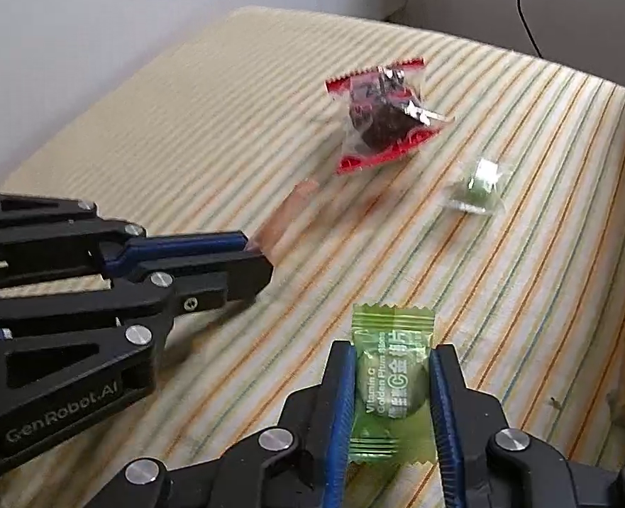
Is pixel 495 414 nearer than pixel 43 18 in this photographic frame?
Yes

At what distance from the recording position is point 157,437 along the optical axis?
0.463ft

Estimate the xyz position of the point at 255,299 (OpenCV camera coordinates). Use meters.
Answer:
(-0.023, 0.018, 0.170)

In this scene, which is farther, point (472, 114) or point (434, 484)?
point (472, 114)

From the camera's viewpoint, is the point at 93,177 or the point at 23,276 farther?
the point at 93,177

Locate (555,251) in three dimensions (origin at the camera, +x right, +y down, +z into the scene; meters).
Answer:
(0.094, -0.001, 0.151)

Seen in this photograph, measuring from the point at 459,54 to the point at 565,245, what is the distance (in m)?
0.159

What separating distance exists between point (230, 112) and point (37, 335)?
194 millimetres

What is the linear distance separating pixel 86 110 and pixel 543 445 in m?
0.404

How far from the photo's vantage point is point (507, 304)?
0.144 meters

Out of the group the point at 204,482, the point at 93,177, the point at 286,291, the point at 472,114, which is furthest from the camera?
the point at 93,177

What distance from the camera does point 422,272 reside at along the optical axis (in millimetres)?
160

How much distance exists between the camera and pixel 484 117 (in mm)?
206

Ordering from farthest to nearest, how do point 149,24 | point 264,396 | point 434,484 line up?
1. point 149,24
2. point 264,396
3. point 434,484

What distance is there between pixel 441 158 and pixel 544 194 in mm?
51

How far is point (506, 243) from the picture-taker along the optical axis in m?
0.158

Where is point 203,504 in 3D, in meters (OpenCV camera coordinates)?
(-0.021, 0.045, 0.068)

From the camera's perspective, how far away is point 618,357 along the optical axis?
0.120 m

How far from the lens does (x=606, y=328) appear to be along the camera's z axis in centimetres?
12.7

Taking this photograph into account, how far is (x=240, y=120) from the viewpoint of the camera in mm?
249

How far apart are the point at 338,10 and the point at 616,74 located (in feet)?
1.237

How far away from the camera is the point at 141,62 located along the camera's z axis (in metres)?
0.362

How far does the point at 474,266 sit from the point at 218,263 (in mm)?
94
